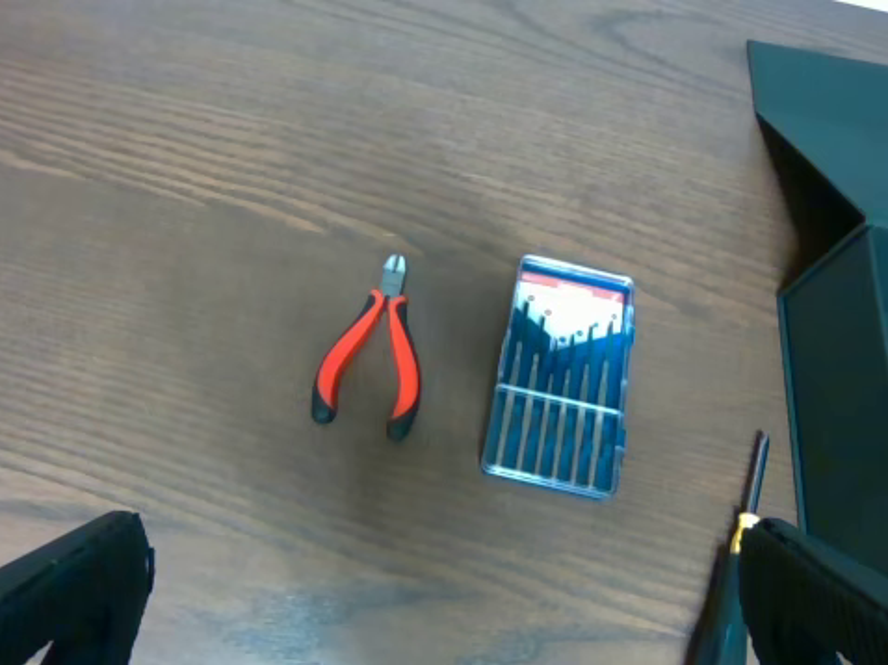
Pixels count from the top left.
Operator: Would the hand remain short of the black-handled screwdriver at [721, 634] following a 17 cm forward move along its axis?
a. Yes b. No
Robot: b. No
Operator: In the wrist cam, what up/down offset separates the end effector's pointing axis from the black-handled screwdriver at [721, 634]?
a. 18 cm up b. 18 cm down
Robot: b. 18 cm down
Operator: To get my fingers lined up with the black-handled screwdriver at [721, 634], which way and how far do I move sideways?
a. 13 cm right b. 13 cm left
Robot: a. 13 cm right
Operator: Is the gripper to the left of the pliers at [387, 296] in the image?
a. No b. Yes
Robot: a. No
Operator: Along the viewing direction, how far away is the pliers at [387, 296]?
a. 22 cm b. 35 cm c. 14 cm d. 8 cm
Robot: b. 35 cm
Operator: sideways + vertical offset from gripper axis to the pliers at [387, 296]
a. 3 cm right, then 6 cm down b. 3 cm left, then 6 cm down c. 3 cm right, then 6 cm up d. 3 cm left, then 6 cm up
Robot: b. 3 cm left, then 6 cm down
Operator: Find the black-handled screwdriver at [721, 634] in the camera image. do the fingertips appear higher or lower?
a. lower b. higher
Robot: b. higher
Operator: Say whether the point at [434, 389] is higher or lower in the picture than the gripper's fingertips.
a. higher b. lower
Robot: a. higher
